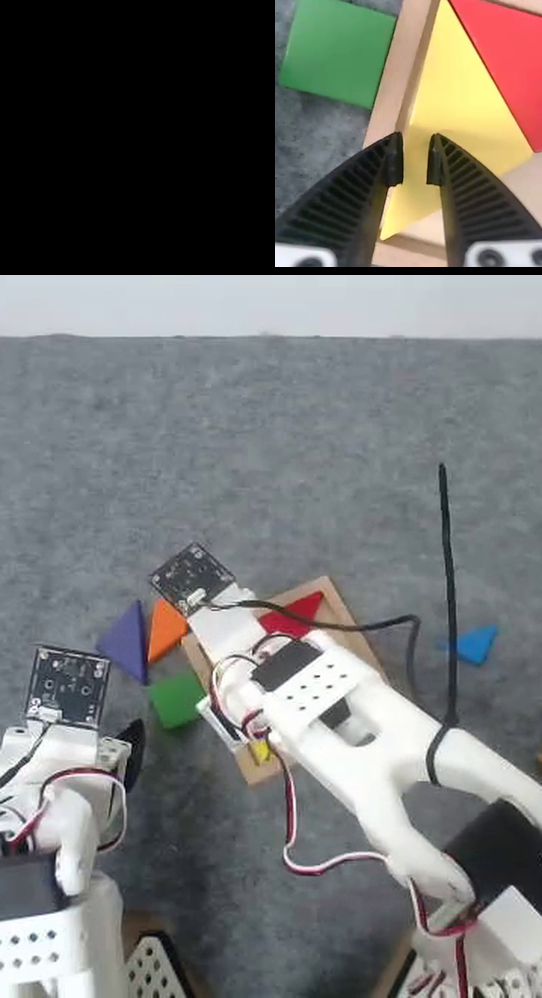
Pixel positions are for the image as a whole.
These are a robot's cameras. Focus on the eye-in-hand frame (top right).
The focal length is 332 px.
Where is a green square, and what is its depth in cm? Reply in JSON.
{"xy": [339, 47], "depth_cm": 12.1}
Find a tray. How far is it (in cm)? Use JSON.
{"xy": [403, 55], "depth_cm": 12.2}
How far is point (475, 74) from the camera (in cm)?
12.4
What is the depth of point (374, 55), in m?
0.122
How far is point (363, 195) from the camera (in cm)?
9.2
